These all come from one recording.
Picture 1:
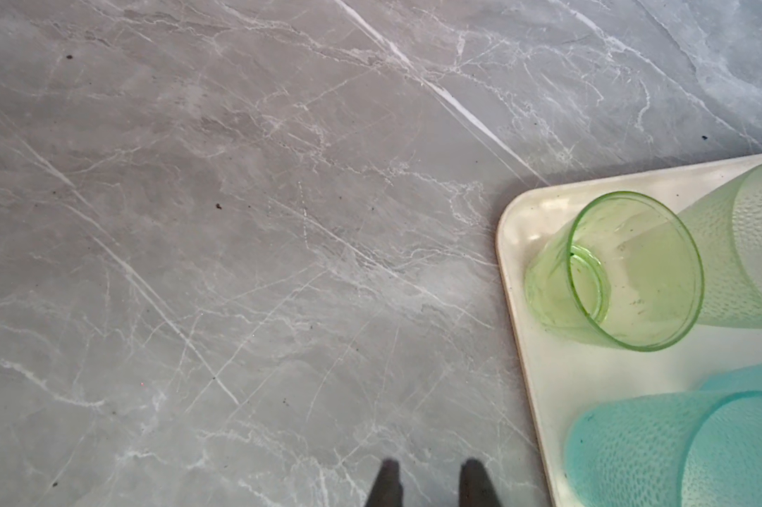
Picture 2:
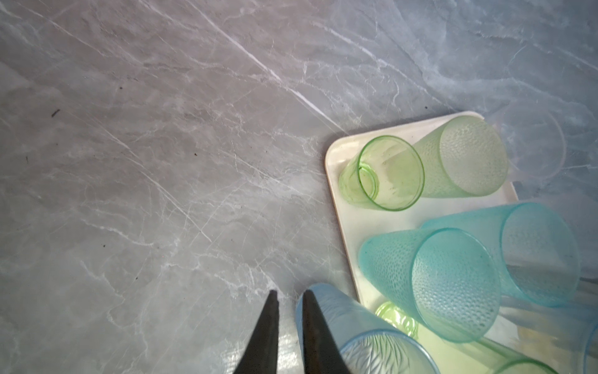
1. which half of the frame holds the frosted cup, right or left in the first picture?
right
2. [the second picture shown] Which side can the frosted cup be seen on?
right
